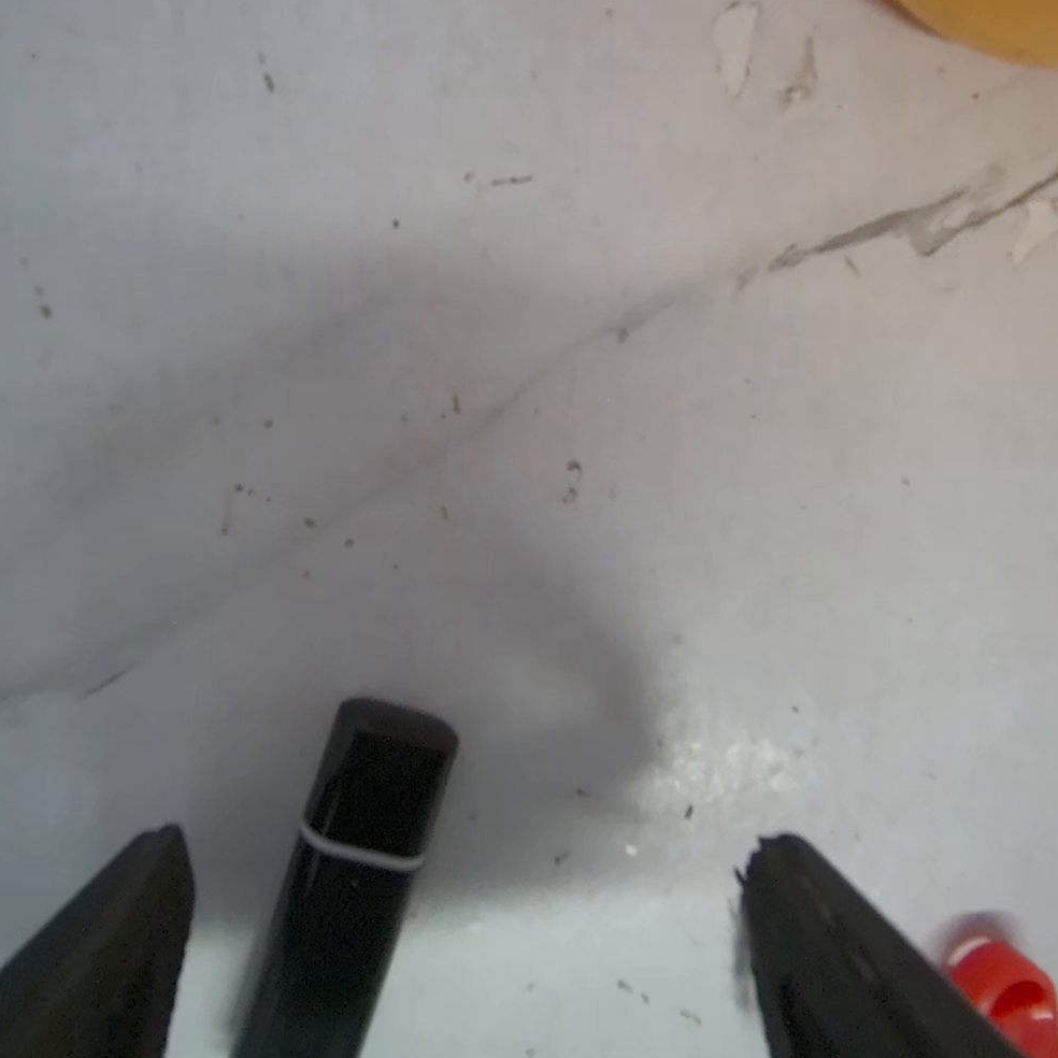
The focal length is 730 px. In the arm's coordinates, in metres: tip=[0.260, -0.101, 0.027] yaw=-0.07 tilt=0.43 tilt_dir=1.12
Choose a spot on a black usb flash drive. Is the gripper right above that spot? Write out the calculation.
Black usb flash drive: at (345, 903)
Where the gripper would land: (468, 819)
Gap right in the image: about -0.018 m
Gap up in the image: about -0.005 m
Image right, in the arm's axes = (cos(yaw), sin(yaw)) = (cos(-0.07), sin(-0.07)) = (0.998, -0.070)
Image up, in the arm's axes = (-sin(yaw), cos(yaw)) = (0.070, 0.998)
Move = gap right * image right + gap up * image up = -0.018 * (0.998, -0.070) + (-0.005) * (0.070, 0.998) = (-0.018, -0.004) m
Target = tip + move = (0.260, -0.101) + (-0.018, -0.004) = (0.242, -0.105) m
Length of the move = sqrt((-0.018)^2 + (-0.004)^2) = 0.018 m
Lined up (within 0.02 m)? 0.018 < 0.02, so yes
